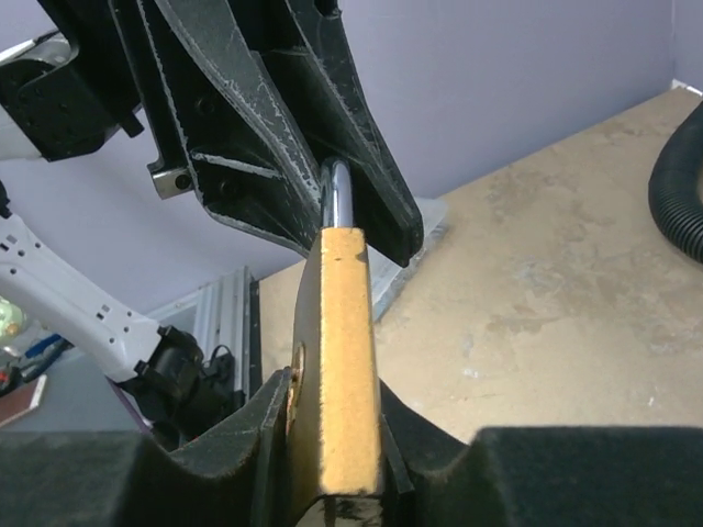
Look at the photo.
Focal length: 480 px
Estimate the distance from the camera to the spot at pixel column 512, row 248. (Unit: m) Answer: 0.617
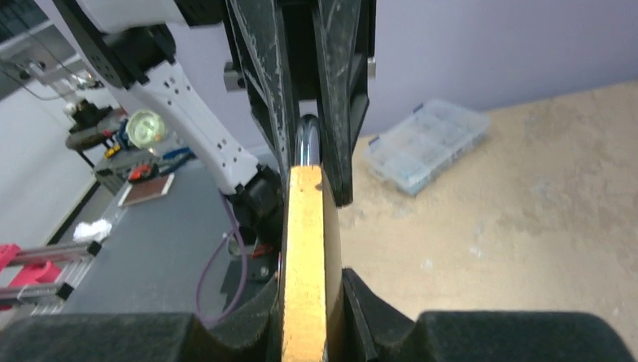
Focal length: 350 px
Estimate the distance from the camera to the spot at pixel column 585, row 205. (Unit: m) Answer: 0.484
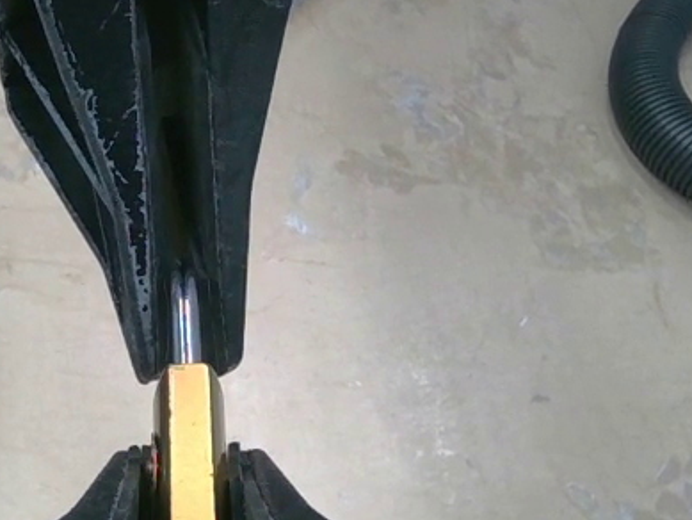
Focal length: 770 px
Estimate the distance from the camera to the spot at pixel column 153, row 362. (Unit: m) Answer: 0.153
